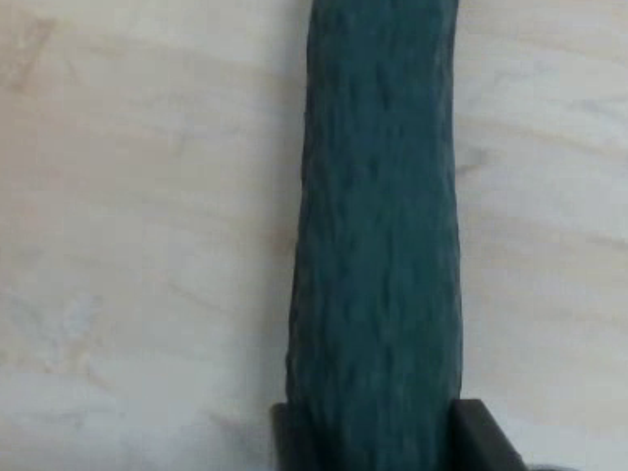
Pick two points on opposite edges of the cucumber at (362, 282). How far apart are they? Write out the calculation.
Real span ~ 3.4 cm
Edges: (294, 284), (459, 281)
Apparent span = sqrt((459 - 294)**2 + (284 - 281)**2) = 165 px
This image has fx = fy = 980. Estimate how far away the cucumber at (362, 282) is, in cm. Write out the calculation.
Distance = focal length * real span / apparent span = 980 * 3.4 / 165 = 20.2 cm
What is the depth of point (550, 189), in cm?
24.7
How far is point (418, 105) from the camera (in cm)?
21.0
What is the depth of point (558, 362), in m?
0.23
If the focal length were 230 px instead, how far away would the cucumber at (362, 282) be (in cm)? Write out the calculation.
Distance = focal length * real span / apparent span = 230 * 3.4 / 165 = 4.7 cm
